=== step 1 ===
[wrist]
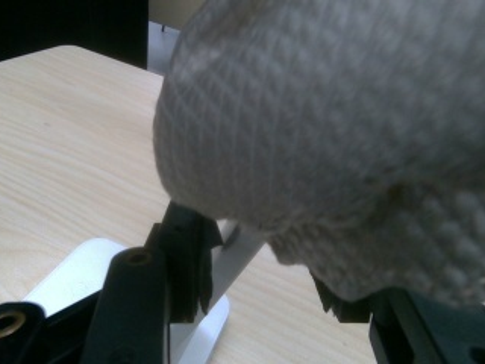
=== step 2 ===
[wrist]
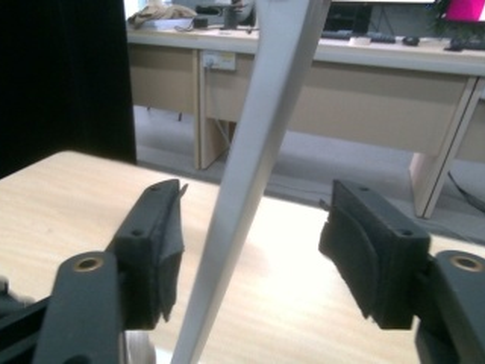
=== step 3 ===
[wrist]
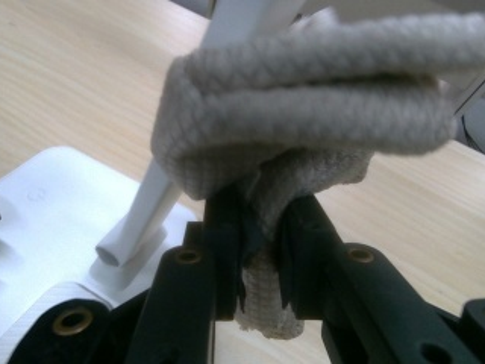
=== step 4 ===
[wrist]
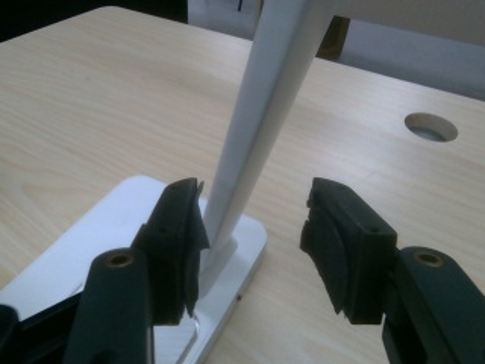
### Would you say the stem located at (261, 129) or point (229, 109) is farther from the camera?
Point (229, 109)

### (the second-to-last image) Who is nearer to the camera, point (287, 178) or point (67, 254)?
Point (287, 178)

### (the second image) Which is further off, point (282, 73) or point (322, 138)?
Point (322, 138)

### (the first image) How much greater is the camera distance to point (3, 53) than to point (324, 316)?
0.594 m

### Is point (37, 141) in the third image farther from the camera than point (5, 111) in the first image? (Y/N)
N

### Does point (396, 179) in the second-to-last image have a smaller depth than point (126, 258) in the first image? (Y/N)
N

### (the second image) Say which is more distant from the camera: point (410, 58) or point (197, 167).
Point (197, 167)

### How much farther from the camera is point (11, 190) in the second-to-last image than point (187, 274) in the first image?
0.115 m

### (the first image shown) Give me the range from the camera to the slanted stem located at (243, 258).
0.117 m

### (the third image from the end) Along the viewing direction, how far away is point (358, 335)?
0.323 m

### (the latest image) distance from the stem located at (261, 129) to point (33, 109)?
0.336 m

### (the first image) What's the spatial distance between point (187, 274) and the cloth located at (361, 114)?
0.051 m

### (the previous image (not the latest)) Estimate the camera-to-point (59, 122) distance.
0.255 m

